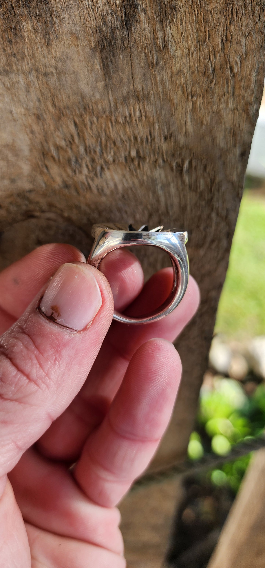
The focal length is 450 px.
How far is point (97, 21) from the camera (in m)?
0.10
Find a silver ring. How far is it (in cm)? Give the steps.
Pixel: (140, 238)
Endpoints: (93, 225), (184, 293)
Apparent size = √((184 - 93)² + (293 - 225)²) = 114 px
Actual size ≈ 2.9 cm
Distance from the camera = focal length × actual size / apparent size = 450 × 2.9 / 114 = 11.4 cm
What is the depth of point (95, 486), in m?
0.14
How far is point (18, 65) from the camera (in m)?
0.10
